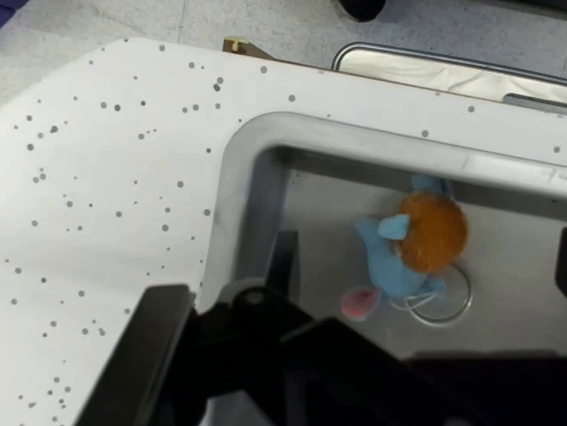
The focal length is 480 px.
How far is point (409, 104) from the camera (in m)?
0.212
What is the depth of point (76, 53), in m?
0.783
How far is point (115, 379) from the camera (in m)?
0.082
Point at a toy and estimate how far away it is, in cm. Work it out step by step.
Pixel: (415, 240)
Opposite edges: (363, 243), (455, 259)
Apparent size = √((455 - 363)² + (259 - 243)²) = 93 px
Physical size ≈ 5.4 cm
Distance from the camera = focal length × physical size / apparent size = 480 × 5.4 / 93 = 27.9 cm
